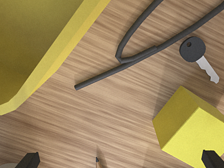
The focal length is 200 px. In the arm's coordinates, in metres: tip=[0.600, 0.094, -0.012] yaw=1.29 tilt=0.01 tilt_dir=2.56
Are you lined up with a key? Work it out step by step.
Key: at (197, 56)
Going straight down, the gripper lands at: (119, 110)
Error right in the picture ≈ 0.066 m
Error up in the picture ≈ 0.050 m
Picture right, in the arm's axes = (cos(yaw), sin(yaw)) = (cos(1.29), sin(1.29)) = (0.277, 0.961)
Picture up, in the arm's axes = (-sin(yaw), cos(yaw)) = (-0.961, 0.277)
Move = error right · picture right + error up · picture up = 0.066 · (0.277, 0.961) + 0.050 · (-0.961, 0.277) = (-0.030, 0.077) m
Target = tip + move = (0.600, 0.094) + (-0.030, 0.077) = (0.570, 0.171) m
Distance to move = √((-0.030)² + 0.077²) = 0.083 m
Lined up (within 0.02 m)? 0.083 ≥ 0.02, so no
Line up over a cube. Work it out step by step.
Cube: at (193, 128)
Going straight down, the gripper lands at: (119, 110)
Error right in the picture ≈ 0.054 m
Error up in the picture ≈ 0.006 m, ignoring height (the point only appears below the landing spot because of the viewpoint)
Picture right, in the arm's axes = (cos(yaw), sin(yaw)) = (cos(1.29), sin(1.29)) = (0.277, 0.961)
Picture up, in the arm's axes = (-sin(yaw), cos(yaw)) = (-0.961, 0.277)
Move = error right · picture right + error up · picture up = 0.054 · (0.277, 0.961) + 0.006 · (-0.961, 0.277) = (0.009, 0.054) m
Target = tip + move = (0.600, 0.094) + (0.009, 0.054) = (0.609, 0.148) m
Distance to move = √(0.009² + 0.054²) = 0.055 m
Already lined up (within 0.02 m)? 0.055 ≥ 0.02, so no
